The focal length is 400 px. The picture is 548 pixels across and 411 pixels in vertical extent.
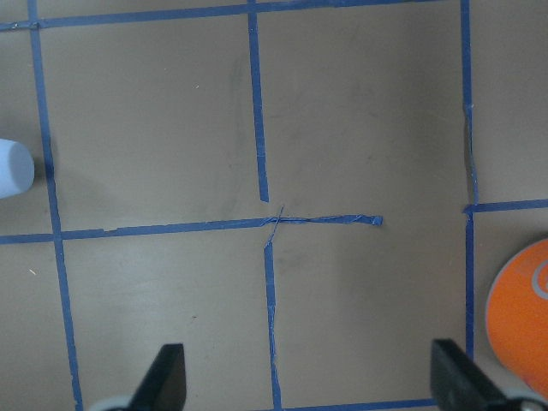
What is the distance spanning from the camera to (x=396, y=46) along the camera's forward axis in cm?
43.9

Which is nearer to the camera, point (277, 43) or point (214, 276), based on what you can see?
point (277, 43)

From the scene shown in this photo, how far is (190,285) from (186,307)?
0.028 m

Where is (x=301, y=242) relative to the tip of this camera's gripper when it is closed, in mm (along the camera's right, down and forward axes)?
(19, -16, 303)

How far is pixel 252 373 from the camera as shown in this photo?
48.1 cm

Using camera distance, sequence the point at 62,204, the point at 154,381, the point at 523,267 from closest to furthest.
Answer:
the point at 154,381 < the point at 523,267 < the point at 62,204

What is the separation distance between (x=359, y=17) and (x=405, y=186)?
19.4 cm

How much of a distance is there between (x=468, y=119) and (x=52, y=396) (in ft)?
1.948

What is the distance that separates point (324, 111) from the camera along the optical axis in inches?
17.60

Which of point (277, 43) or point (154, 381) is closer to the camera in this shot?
point (154, 381)

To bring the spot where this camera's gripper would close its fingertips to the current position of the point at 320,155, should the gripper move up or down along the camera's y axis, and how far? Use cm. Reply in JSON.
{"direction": "up", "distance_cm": 11.6}

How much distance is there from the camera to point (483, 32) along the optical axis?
0.437 metres

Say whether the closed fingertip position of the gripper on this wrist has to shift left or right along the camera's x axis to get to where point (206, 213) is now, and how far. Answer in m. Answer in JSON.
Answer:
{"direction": "left", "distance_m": 0.091}

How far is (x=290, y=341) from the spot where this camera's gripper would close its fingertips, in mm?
333

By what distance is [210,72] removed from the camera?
0.442 m

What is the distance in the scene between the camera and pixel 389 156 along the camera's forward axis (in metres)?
0.453

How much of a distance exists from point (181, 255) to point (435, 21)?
38.8cm

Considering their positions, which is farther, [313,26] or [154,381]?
[313,26]

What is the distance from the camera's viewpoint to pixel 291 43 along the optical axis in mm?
439

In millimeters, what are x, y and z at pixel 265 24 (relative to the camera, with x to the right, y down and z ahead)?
(-11, -201, 437)

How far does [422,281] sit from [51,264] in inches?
17.19

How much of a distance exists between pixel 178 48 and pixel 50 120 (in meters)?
0.166

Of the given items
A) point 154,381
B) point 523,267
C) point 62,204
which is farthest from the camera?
point 62,204

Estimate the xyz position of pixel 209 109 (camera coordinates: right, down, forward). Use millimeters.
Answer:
(-74, -110, 447)

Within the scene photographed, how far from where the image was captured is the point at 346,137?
1.477ft

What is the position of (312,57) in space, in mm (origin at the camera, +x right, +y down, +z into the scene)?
(42, -165, 440)

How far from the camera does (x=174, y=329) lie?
0.475 metres
